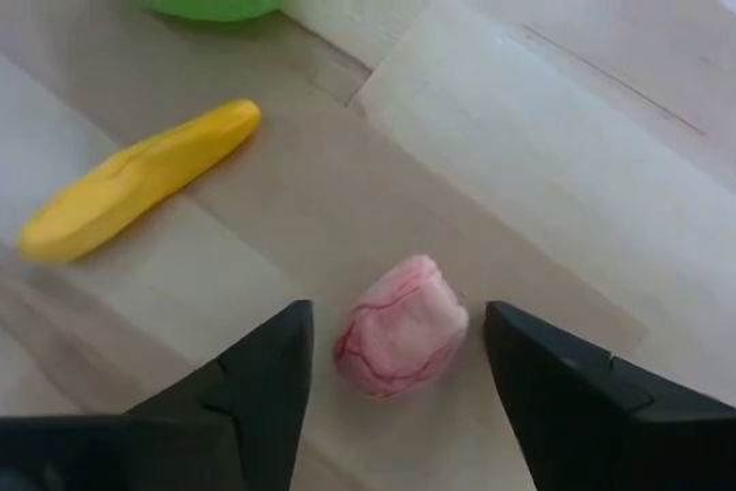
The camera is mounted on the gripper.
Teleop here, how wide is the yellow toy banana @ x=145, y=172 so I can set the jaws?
0.014m
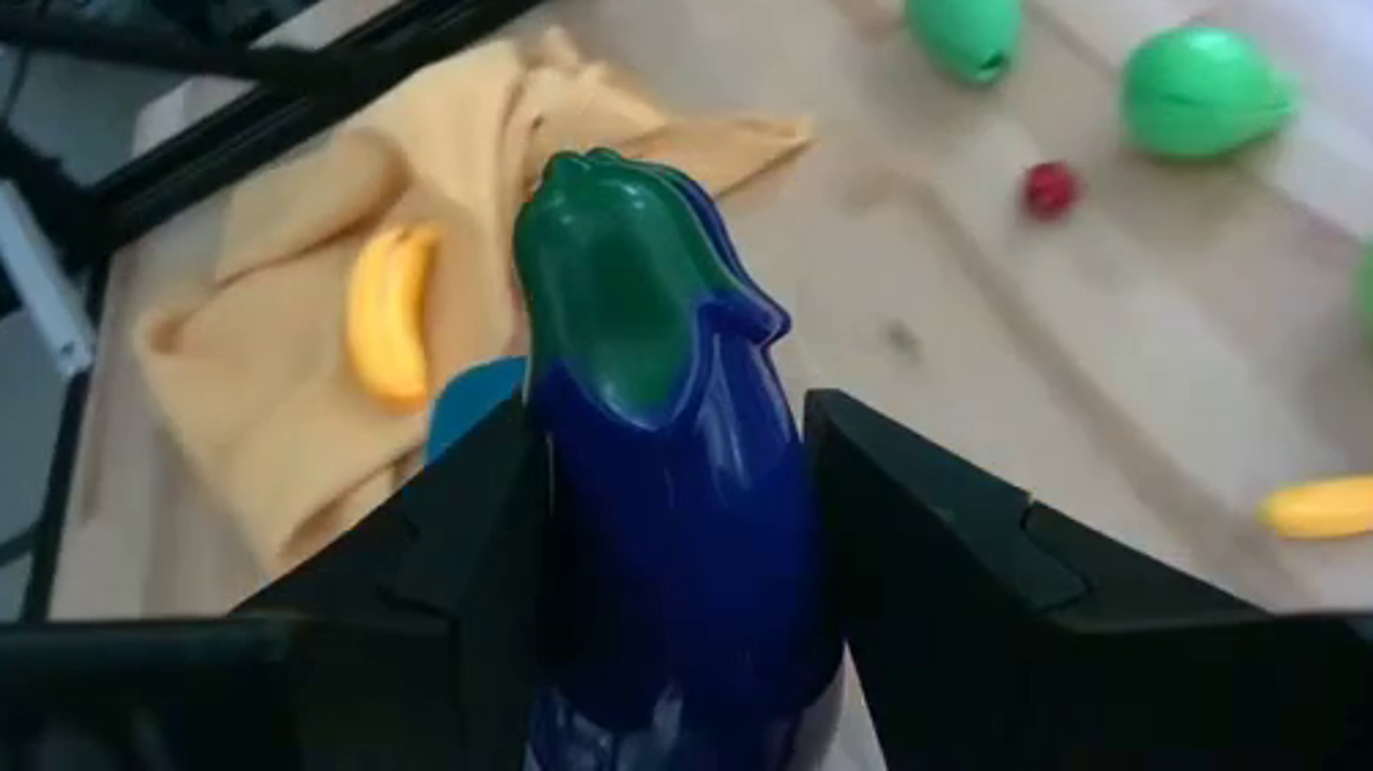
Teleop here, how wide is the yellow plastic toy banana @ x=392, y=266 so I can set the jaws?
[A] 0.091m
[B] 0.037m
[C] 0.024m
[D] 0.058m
[B]
